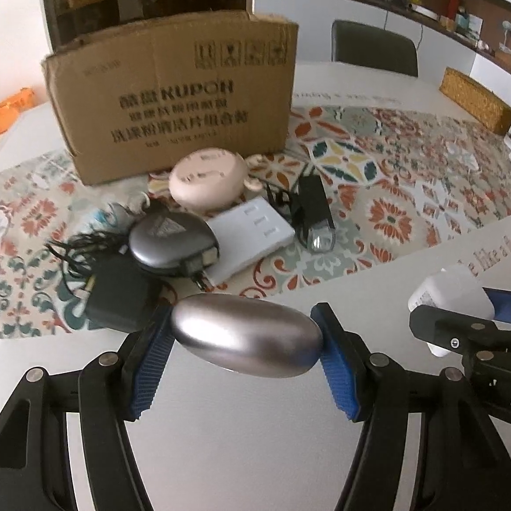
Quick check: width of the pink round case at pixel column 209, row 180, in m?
0.071

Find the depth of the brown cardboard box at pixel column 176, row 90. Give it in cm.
20.7

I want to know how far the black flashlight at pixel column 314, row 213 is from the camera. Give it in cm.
20.9

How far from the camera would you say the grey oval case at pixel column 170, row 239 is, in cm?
16.2

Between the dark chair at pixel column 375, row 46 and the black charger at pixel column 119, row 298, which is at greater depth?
dark chair

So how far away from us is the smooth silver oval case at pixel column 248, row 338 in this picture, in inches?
3.6

